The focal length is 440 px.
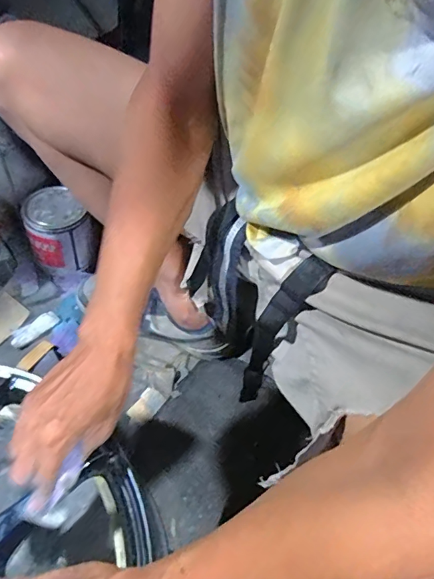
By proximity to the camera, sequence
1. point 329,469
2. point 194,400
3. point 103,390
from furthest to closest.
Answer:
point 194,400, point 103,390, point 329,469

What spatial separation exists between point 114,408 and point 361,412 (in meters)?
0.209

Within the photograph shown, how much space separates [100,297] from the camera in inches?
15.85

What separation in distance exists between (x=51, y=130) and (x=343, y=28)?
0.366 m

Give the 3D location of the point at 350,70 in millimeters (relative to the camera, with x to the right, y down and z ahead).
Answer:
(66, -108, 219)

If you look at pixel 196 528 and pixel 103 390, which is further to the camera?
pixel 196 528

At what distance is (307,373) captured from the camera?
1.322ft

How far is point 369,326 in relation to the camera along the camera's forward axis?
339 mm

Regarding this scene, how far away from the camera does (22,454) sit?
0.376 m

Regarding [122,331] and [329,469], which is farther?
[122,331]

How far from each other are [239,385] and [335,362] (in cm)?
33.1

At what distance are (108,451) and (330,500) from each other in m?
0.278

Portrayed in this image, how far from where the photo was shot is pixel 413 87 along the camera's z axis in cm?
19.8

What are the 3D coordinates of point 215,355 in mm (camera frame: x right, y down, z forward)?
(-3, 104, 697)

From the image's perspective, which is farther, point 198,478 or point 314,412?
point 198,478

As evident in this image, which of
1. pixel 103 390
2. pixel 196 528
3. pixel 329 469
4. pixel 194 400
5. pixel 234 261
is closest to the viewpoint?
pixel 329 469

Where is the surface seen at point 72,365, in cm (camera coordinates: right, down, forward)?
(-12.9, 6.8, 39.6)

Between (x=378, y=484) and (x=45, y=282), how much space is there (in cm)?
66.2

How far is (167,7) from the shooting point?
0.321 meters

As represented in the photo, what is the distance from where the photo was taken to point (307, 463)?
261mm

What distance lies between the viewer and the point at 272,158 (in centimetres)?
31.4

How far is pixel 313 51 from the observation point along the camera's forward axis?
23.6 cm

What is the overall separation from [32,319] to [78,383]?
0.387 m
